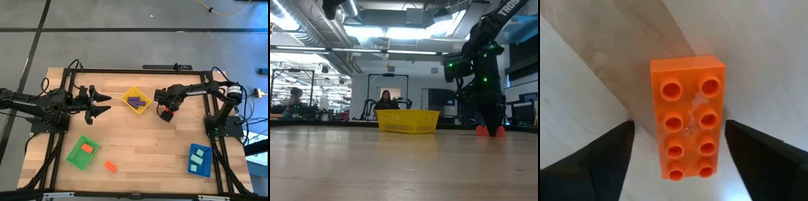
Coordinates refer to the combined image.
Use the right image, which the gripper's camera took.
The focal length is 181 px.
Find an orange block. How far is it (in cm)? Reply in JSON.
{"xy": [688, 115], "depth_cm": 8.0}
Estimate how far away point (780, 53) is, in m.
0.092
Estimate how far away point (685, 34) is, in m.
0.085
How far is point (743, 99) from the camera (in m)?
0.104
